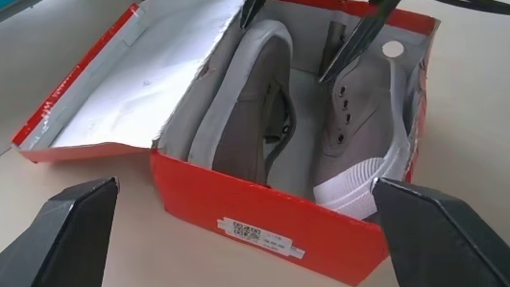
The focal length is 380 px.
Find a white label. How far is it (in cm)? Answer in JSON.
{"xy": [250, 233], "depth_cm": 25.6}
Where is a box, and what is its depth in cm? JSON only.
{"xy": [139, 94], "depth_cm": 26.8}
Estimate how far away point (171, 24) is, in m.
0.34
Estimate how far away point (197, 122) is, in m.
0.25
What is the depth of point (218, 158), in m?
0.25
